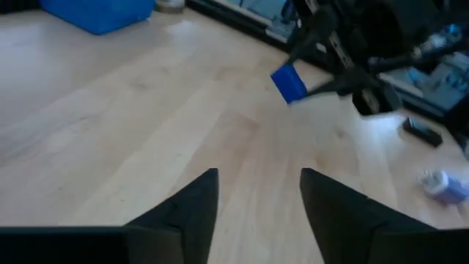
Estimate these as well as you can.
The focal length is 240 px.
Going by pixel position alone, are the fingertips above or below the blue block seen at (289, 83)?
In the picture, the fingertips are below the blue block seen at (289, 83).
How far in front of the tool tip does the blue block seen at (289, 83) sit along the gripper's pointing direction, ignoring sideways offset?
Approximately 13.8 centimetres.
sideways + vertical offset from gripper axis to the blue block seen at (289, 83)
Shift 4.1 centimetres to the right and 2.4 centimetres up.
